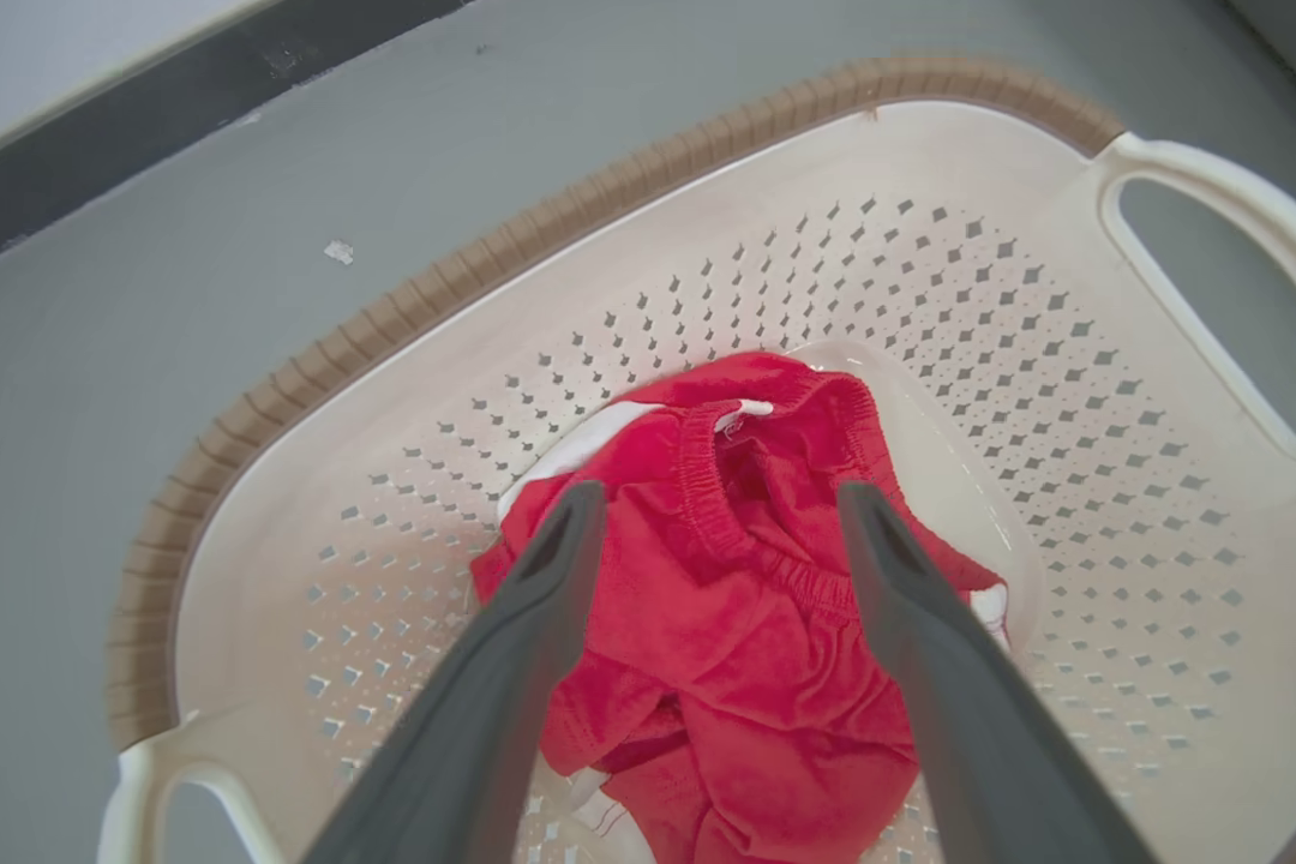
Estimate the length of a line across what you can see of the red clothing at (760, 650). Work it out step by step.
True size ~ 19.1 cm
Endpoints: (594, 415), (885, 826)
Size in the image = sqrt((885 - 594)**2 + (826 - 415)**2) = 504 px
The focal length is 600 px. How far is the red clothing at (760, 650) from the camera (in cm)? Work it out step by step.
Depth = focal length * true size / size in the image = 600 * 19.1 / 504 = 22.7 cm
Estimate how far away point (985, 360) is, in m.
0.241
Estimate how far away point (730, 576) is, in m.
0.216
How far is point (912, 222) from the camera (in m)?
0.207
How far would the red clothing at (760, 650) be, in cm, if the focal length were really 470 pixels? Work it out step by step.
Depth = focal length * true size / size in the image = 470 * 19.1 / 504 = 17.8 cm
